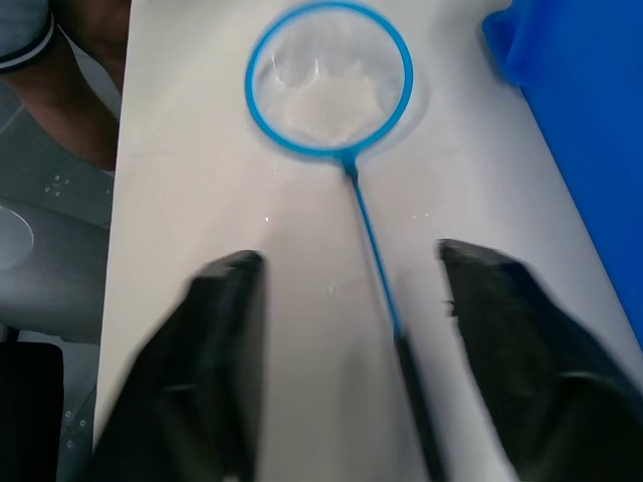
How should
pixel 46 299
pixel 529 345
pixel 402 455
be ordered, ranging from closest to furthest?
pixel 529 345 < pixel 402 455 < pixel 46 299

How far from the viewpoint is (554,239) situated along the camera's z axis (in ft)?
0.460

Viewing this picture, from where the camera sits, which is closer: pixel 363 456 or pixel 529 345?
pixel 529 345

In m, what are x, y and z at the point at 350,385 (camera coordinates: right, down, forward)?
(0.009, 0.046, 0.122)

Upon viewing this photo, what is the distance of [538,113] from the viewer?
0.159m

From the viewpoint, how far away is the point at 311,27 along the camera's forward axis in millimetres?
189

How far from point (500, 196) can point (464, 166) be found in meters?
0.019

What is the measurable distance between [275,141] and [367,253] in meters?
0.064

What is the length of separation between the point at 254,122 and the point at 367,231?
0.076 m

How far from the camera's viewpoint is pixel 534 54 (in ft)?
0.504

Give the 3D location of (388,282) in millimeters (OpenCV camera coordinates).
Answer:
(23, 16, 138)

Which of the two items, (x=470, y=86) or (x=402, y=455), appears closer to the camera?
(x=402, y=455)

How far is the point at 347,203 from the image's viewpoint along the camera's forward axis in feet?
0.517

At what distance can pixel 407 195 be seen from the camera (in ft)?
0.506

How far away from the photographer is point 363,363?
0.411ft

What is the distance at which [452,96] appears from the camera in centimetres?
17.1

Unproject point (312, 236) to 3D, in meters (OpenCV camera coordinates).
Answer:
(-0.003, -0.001, 0.153)

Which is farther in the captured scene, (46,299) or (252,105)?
(46,299)

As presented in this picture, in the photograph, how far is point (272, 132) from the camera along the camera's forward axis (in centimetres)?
16.8

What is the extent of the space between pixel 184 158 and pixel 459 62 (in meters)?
0.133

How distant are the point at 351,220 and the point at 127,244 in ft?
0.314

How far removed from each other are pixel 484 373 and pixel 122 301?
0.138 meters

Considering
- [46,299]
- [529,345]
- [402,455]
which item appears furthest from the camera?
[46,299]
